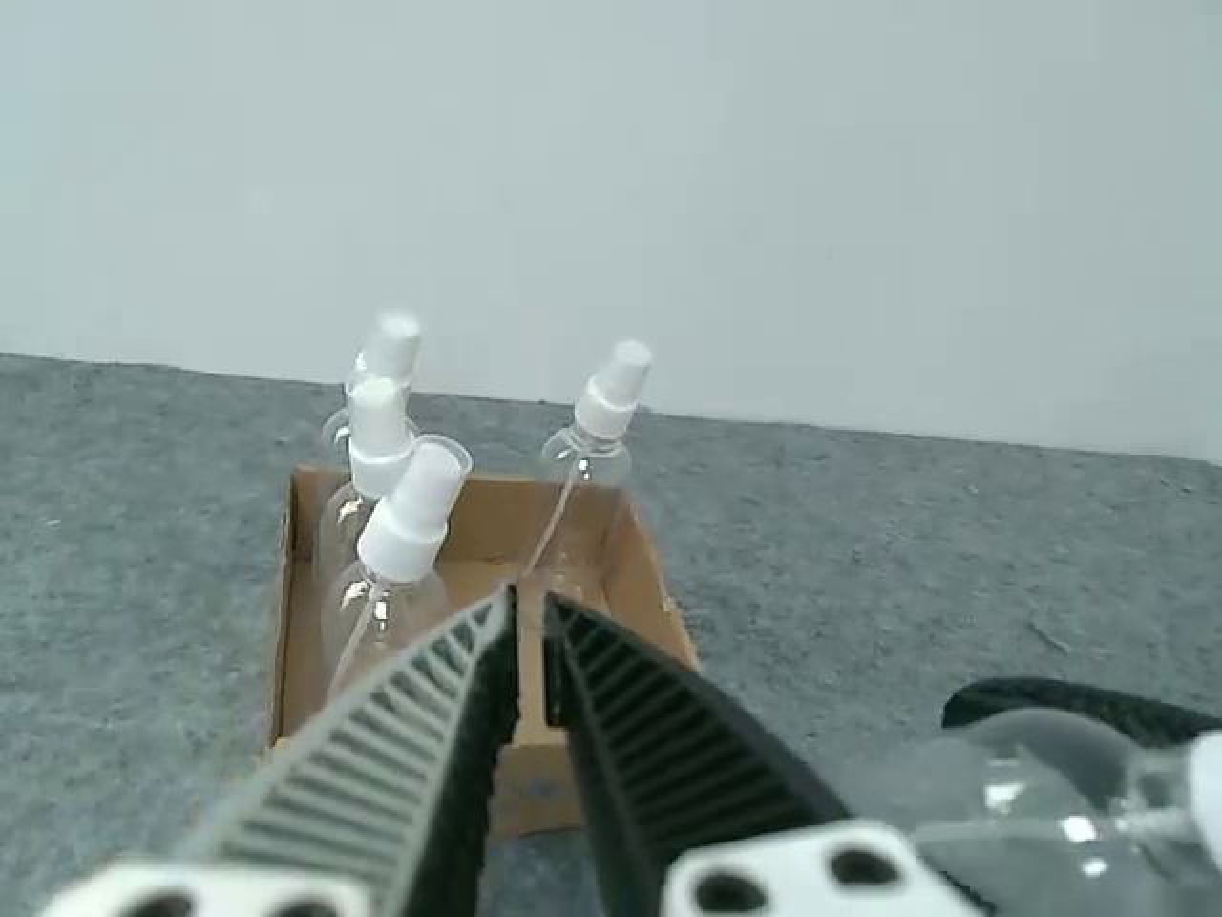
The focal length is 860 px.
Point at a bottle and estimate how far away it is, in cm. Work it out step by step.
Pixel: (583, 472)
Edge pixels: (535, 474), (623, 491)
Apparent size = √((623 - 535)² + (491 - 474)²) = 90 px
Physical size ≈ 4.8 cm
Depth = focal length × physical size / apparent size = 860 × 4.8 / 90 = 45.9 cm
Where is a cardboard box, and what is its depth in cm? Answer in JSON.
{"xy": [537, 793], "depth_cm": 31.9}
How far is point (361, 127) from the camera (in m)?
0.510
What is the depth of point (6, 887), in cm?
28.3
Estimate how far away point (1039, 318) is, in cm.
64.3
